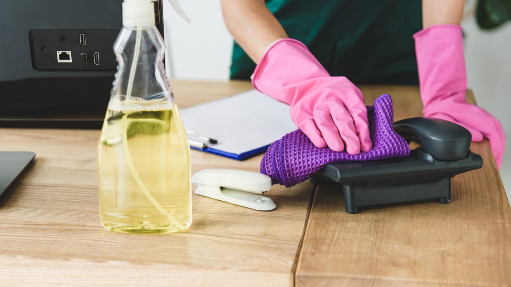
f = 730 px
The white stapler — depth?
About 32.9 inches
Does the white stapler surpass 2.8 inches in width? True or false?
False
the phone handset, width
About 1.6 inches
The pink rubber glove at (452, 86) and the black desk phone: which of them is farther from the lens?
The pink rubber glove
